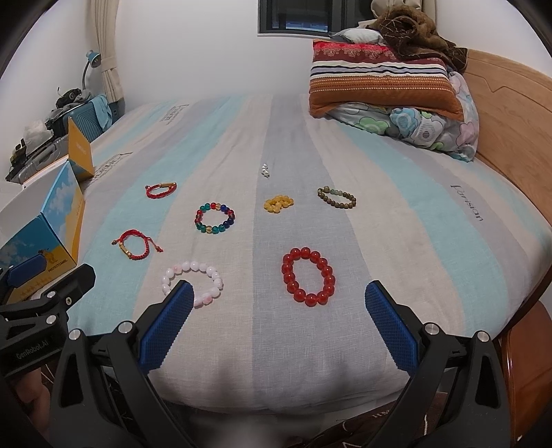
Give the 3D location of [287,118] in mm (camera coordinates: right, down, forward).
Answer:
(24, -443, 808)

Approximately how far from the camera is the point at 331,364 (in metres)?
0.172

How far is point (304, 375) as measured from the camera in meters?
0.164

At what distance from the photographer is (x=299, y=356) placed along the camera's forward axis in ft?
0.585

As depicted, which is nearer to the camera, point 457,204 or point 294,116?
point 457,204

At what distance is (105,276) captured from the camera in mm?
222

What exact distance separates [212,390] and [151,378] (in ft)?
0.227

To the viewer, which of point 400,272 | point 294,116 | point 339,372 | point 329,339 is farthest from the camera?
point 294,116

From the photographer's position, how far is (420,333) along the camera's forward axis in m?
0.061

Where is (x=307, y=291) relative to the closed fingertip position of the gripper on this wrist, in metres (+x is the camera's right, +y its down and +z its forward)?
(0.029, 0.040, 0.105)

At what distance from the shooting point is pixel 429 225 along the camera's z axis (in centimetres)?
31.7

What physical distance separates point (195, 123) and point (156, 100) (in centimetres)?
66.0

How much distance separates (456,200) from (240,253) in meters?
0.491

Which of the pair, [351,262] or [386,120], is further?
[386,120]

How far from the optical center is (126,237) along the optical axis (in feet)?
0.914

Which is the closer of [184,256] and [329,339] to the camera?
[329,339]

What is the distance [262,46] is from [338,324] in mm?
1355

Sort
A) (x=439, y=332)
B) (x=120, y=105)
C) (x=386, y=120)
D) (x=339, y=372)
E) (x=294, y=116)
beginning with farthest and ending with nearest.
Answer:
1. (x=120, y=105)
2. (x=294, y=116)
3. (x=386, y=120)
4. (x=339, y=372)
5. (x=439, y=332)

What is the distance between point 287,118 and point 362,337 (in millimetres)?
848

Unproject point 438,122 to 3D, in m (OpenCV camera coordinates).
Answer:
(0.583, -0.380, 0.565)

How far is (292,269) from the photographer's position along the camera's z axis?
0.834 feet

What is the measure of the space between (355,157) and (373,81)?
415 millimetres

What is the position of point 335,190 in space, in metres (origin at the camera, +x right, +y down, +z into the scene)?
(0.101, -0.065, 0.389)

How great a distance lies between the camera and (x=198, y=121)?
796mm

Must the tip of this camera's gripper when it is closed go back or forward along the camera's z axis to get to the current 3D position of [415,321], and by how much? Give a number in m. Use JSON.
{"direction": "back", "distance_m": 0.061}

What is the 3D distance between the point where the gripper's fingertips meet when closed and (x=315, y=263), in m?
0.140

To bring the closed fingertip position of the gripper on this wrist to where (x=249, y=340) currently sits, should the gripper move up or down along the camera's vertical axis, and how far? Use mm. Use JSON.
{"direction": "down", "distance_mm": 81}
